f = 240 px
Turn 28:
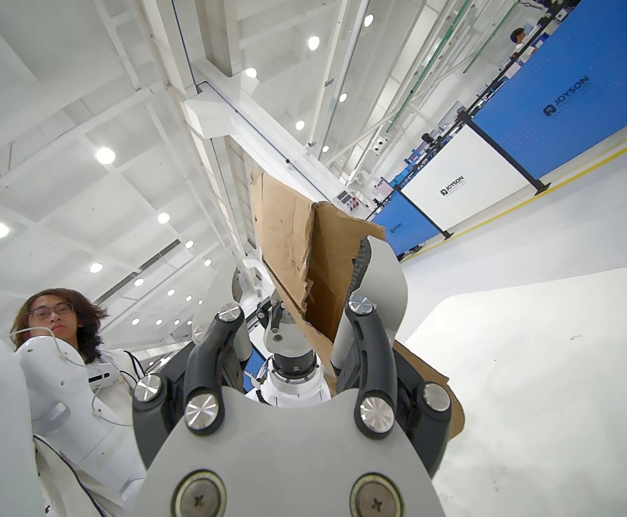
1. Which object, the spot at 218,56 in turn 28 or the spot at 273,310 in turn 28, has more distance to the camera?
The spot at 218,56 in turn 28 is further away.
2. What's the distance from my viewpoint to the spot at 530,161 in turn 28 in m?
Estimated at 2.1 metres.
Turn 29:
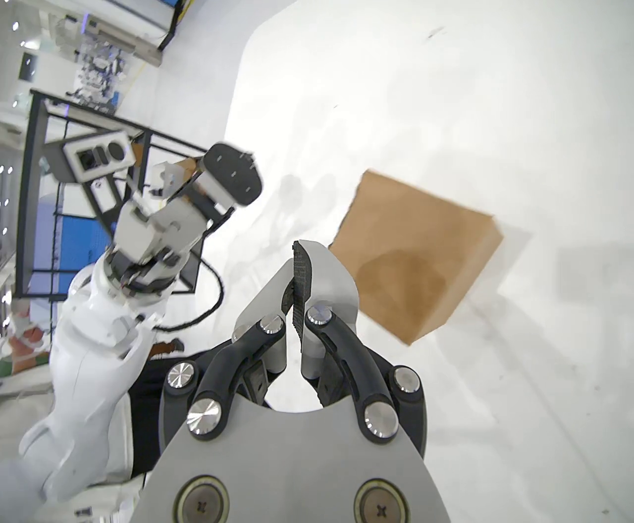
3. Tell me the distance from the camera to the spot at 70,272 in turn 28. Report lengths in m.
Somewhere near 3.1 metres.
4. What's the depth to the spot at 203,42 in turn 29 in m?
The camera is 2.3 metres from the spot at 203,42 in turn 29.
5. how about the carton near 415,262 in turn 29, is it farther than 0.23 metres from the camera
No.
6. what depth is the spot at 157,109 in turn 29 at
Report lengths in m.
Roughly 3.0 metres.
